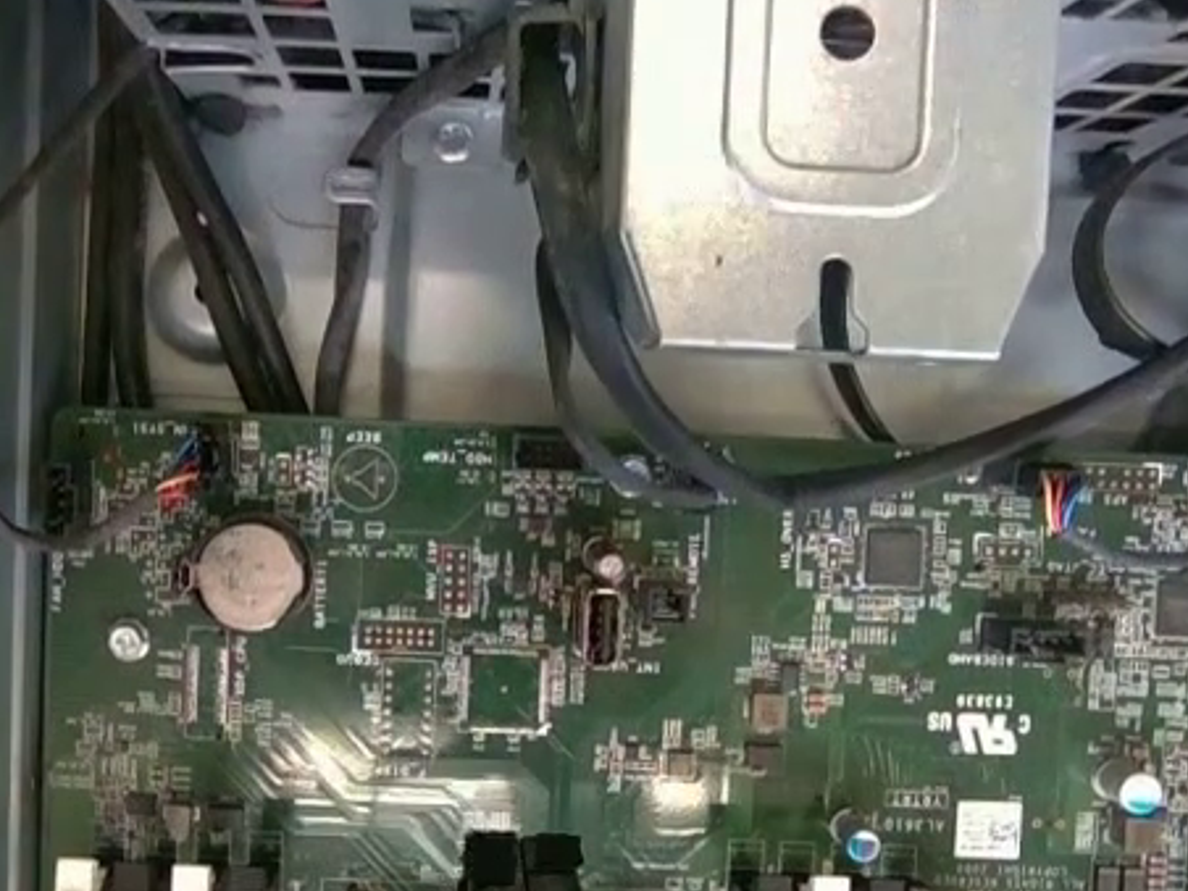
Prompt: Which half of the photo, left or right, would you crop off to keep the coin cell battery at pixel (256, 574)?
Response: right

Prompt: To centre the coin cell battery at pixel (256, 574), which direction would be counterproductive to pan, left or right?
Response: right

